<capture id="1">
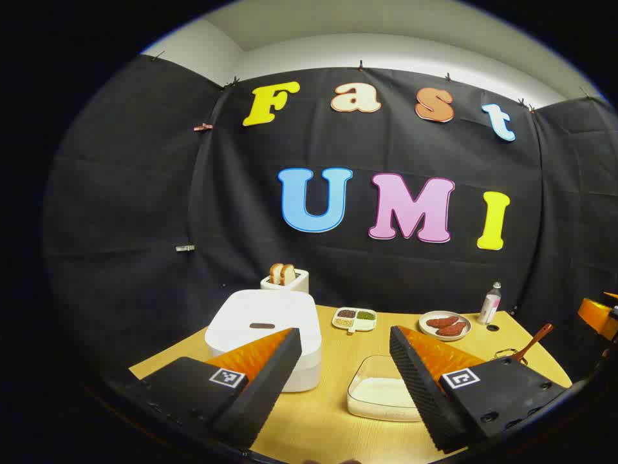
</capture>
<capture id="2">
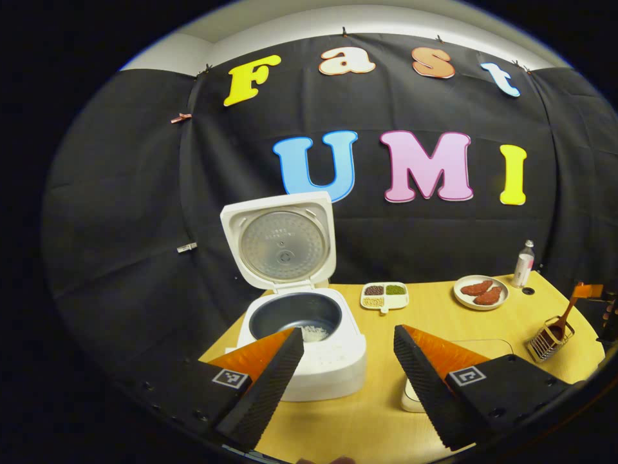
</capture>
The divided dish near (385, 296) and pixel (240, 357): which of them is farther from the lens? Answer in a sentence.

The divided dish near (385, 296) is further away.

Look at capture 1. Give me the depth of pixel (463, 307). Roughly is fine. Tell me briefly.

About 69 cm.

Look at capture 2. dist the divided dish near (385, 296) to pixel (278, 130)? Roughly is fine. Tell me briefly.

Straight line: 82 cm.

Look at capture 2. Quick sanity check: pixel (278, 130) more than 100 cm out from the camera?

No

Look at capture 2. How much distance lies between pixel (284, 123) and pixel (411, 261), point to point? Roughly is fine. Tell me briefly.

About 82 cm.

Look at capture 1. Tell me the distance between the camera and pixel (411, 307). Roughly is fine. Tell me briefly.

Roughly 78 cm from the viewpoint.

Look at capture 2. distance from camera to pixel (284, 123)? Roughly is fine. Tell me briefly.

73 cm, roughly.

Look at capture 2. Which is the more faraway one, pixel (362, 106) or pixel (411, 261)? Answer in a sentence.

That would be pixel (411, 261).

